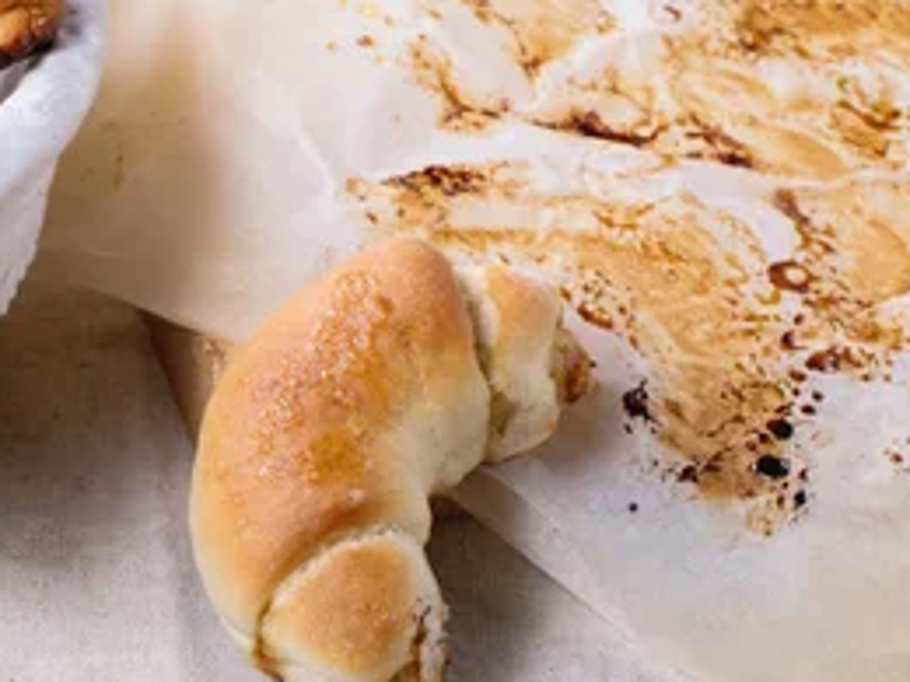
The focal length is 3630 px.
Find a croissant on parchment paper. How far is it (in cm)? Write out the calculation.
Position in the image: (365, 466)
Edge pixels: (278, 676), (453, 267)
Size in the image = √((453 − 278)² + (676 − 267)²) = 445 px
Actual size ≈ 10.2 cm
Distance = focal length × actual size / size in the image = 3630 × 10.2 / 445 = 83.2 cm
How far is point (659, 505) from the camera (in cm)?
87.3
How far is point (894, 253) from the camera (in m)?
0.917
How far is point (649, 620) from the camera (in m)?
0.863
